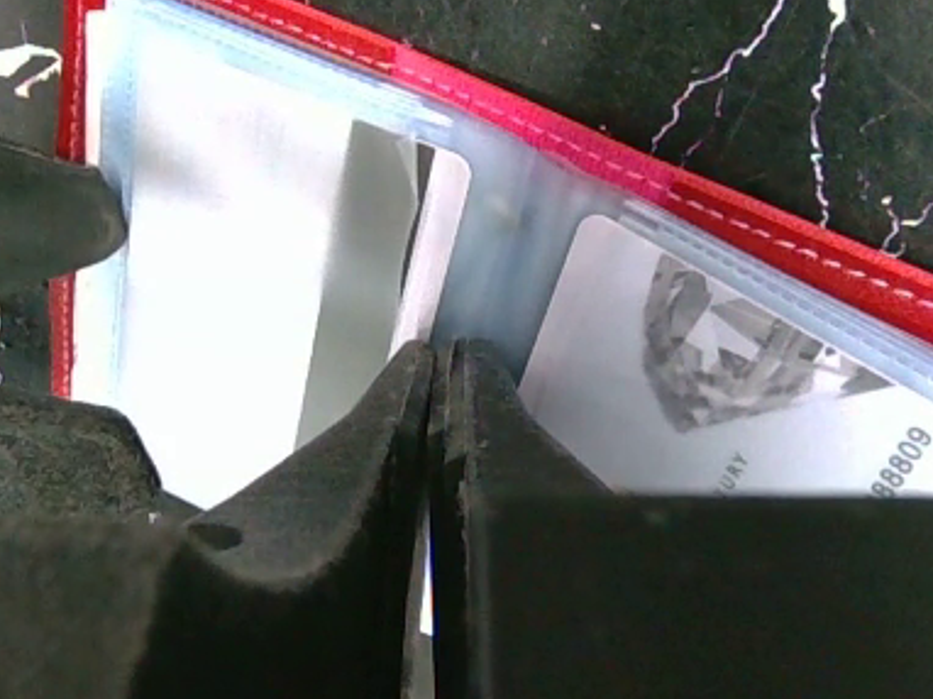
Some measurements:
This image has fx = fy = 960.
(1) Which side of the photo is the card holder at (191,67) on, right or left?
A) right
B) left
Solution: B) left
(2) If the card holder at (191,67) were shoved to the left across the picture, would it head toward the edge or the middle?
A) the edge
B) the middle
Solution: A) the edge
